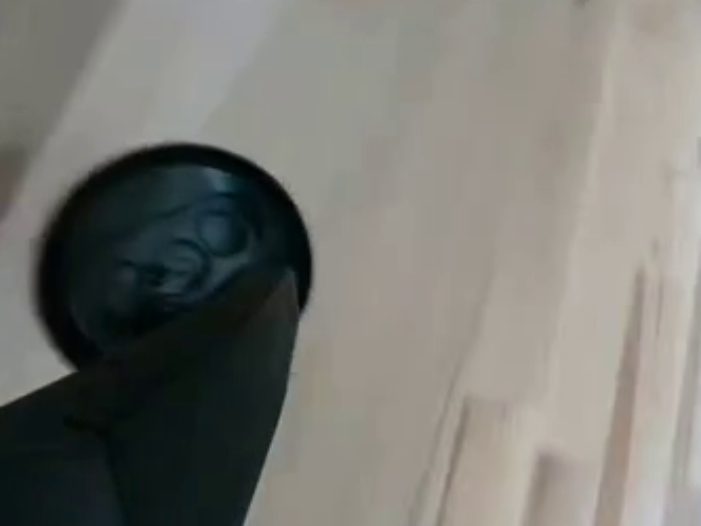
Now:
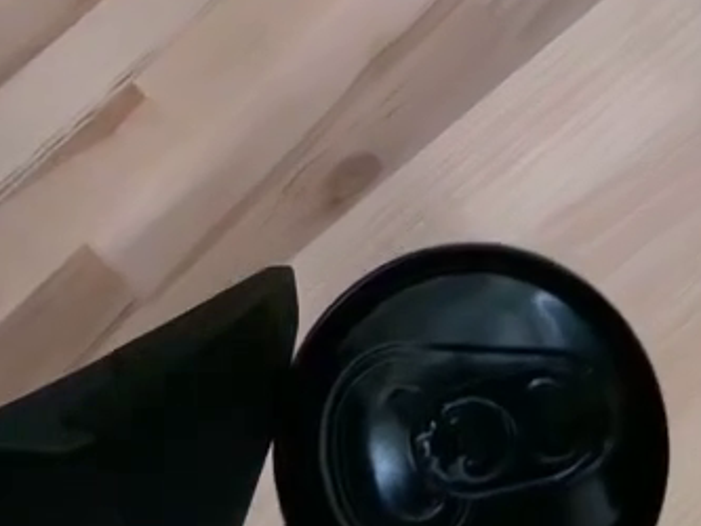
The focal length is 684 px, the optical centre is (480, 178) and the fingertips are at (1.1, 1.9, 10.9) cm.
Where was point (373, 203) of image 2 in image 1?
[37, 186]
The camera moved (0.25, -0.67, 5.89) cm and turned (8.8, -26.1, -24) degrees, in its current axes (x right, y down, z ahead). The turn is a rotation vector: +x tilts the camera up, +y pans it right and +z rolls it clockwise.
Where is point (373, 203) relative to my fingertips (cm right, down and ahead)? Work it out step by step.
Match in image 1: (37, 186)
Lens distortion: small, but there's too little parallax to triangulate reliably
Estimated depth ≈ 26.4 cm
Right of the camera = (x − centre x) × depth / focal length = (373 − 480) × 26.4 / 684 = -4.1 cm
Down from the camera = (y − centre y) × depth / focal length = (203 − 178) × 26.4 / 684 = 1.0 cm
From the fingertips = (right, down, depth) − fingertips = (-4.1, 1.0, 26.4) − (1.1, 1.9, 10.9) = (-5.2, -0.9, 15.5) cm
Between the fingers? no
